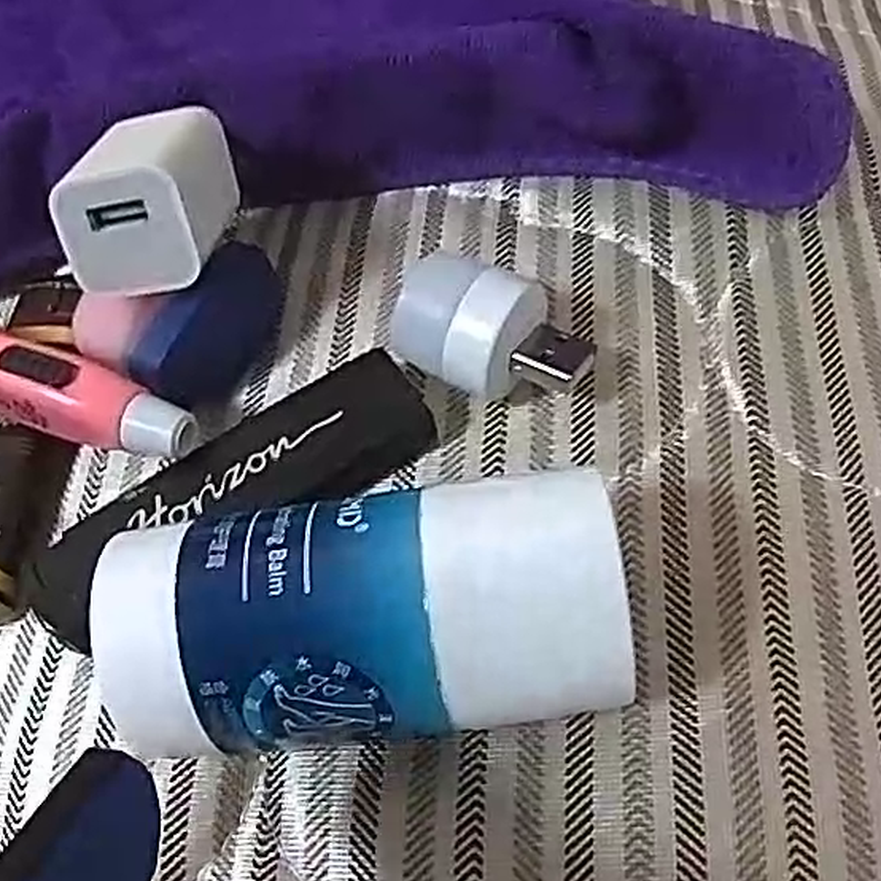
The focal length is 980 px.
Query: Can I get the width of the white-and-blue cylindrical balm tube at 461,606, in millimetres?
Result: The white-and-blue cylindrical balm tube at 461,606: about 33 mm.
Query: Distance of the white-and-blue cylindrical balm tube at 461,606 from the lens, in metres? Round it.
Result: Looks like 0.13 m.
